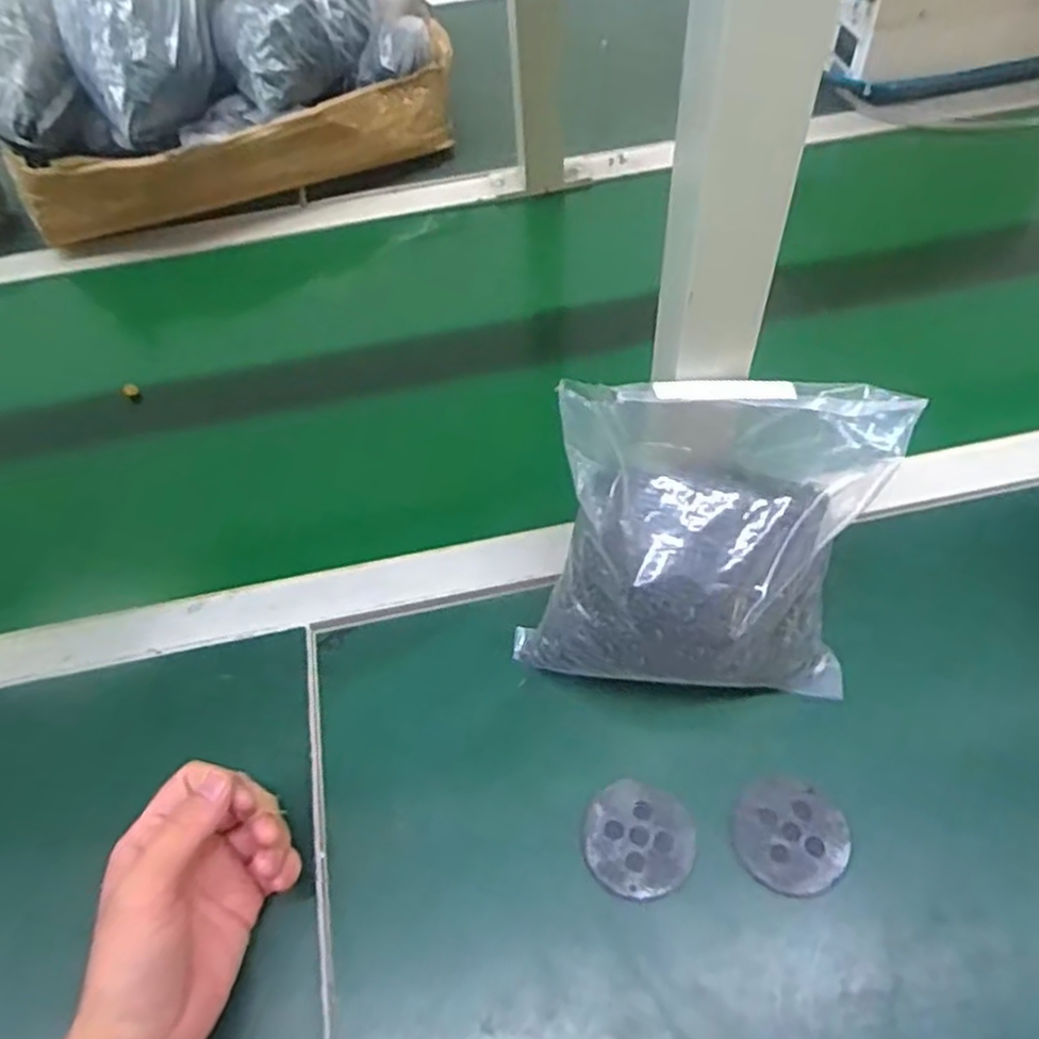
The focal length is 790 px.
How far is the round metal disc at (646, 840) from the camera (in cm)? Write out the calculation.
Opposite edges: (637, 780), (637, 901)
True size: about 6.7 cm
Size in pixels = 901 - 780 = 121 px
Depth = focal length * true size / size in pixels = 790 * 6.7 / 121 = 43.7 cm
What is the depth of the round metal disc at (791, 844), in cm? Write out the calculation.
Opposite edges: (731, 839), (851, 839)
True size: about 6.7 cm
Size in pixels = 851 - 731 = 120 px
Depth = focal length * true size / size in pixels = 790 * 6.7 / 120 = 44.1 cm
